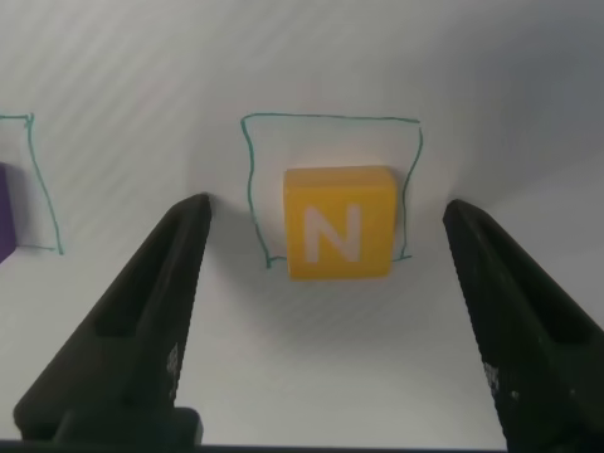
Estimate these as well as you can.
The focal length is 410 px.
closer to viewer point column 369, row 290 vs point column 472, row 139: point column 472, row 139
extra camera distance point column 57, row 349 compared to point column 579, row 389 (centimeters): 8
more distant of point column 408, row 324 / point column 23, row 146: point column 408, row 324
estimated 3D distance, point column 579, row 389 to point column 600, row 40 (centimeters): 9
